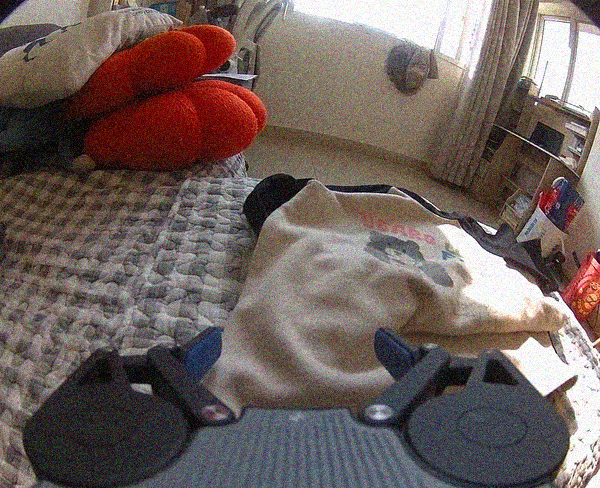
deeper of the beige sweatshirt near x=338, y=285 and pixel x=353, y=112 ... Pixel x=353, y=112
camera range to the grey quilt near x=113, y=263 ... 0.2 m
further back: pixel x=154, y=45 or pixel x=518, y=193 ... Pixel x=518, y=193
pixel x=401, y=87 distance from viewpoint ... 1.7 m
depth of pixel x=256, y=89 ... 1.8 m
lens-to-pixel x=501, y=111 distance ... 1.7 m
